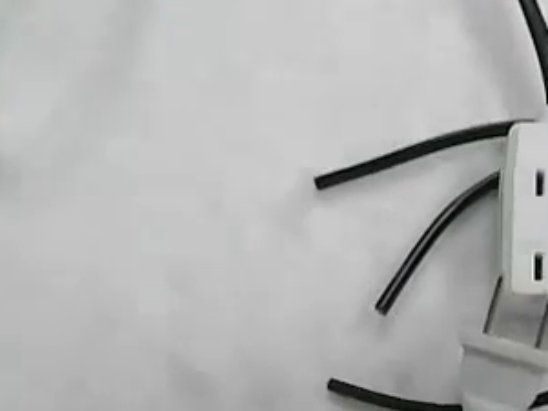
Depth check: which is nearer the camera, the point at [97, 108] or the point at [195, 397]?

Comparing the point at [97, 108] with the point at [195, 397], the nearer to the camera is the point at [195, 397].

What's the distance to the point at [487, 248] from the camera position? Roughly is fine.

The photo places the point at [487, 248] at a depth of 22 cm.

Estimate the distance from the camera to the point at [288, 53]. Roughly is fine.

The z-distance from the camera to the point at [288, 53] is 26 cm.

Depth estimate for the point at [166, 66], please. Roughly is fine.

The z-distance from the camera to the point at [166, 66] is 27 cm.

